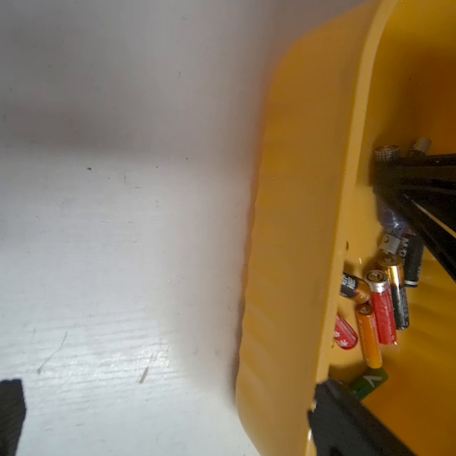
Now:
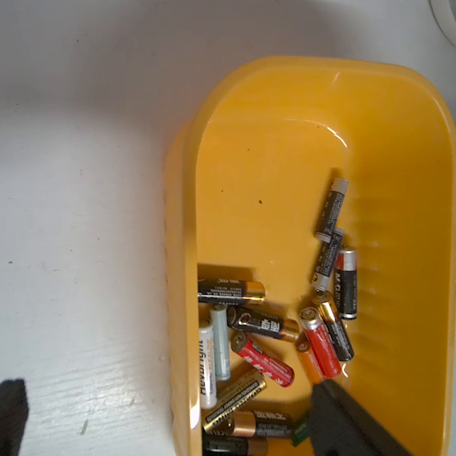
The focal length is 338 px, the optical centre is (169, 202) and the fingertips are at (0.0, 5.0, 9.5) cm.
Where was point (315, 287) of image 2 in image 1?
[384, 249]
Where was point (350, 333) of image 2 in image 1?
[409, 301]
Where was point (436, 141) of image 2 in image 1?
out of view
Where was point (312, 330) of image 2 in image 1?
[379, 293]
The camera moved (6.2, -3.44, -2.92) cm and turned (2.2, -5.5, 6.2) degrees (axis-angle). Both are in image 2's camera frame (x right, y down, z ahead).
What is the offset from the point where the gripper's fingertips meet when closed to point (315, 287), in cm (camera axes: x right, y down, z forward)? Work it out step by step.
Same point in image 1: (384, 249)
Lens distortion: small
Corrected for the turn = (384, 249) rotated by (-2.2, 5.5, -6.2) degrees = (439, 239)
Disparity in x = 439 - 315 = 124 px
Pixels from centre = 439 - 169 = 270 px
Depth = (focal length · move right - pixels from centre · move ahead) / disparity = (338 · 6.2 - 270 · (-2.92)) / 124 = (2095.6 - (-788.4)) / 124 = 2884 / 124 = 23.3 cm
Right of the camera ≈ 10.1 cm
Down from the camera ≈ 5.4 cm
From the fingertips = (right, down, depth) - fingertips = (10.1, 5.4, 23.3) - (0.0, 5.0, 9.5) = (10.1, 0.4, 13.8) cm
Would the fingertips close on that exact spot? no
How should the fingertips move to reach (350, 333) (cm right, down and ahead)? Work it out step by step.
Same point in image 1: (409, 301)
Lens distortion: small
Corrected for the turn = (409, 301) rotated by (-2.2, 5.5, -6.2) degrees = (476, 293)
Disparity in x = 476 - 350 = 126 px
Pixels from centre = 476 - 169 = 307 px
Depth = (focal length · move right - pixels from centre · move ahead) / disparity = (338 · 6.2 - 307 · (-2.92)) / 126 = (2095.6 - (-896.44)) / 126 = 2992.04 / 126 = 23.7 cm
Right of the camera ≈ 12.7 cm
Down from the camera ≈ 8.6 cm
From the fingertips = (right, down, depth) - fingertips = (12.7, 8.6, 23.7) - (0.0, 5.0, 9.5) = (12.7, 3.6, 14.2) cm
Would the fingertips close on that exact spot? no
